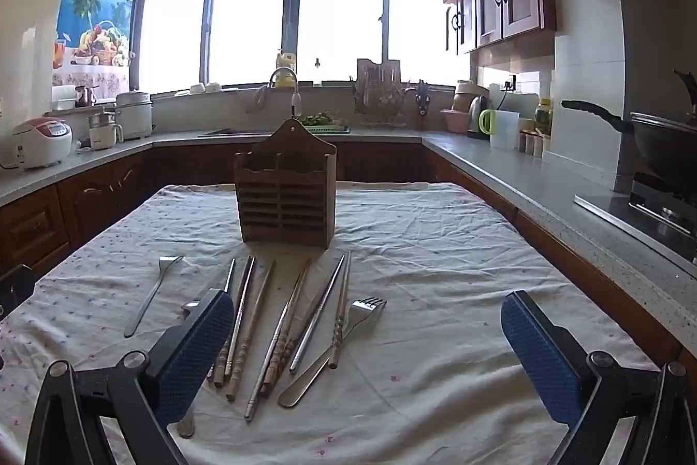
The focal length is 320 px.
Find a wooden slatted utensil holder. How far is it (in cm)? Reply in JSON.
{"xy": [286, 178], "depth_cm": 44.5}
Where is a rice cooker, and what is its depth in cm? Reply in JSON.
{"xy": [133, 106], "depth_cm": 153.0}
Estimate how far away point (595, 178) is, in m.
0.704
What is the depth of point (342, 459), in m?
0.158
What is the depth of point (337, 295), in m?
0.355
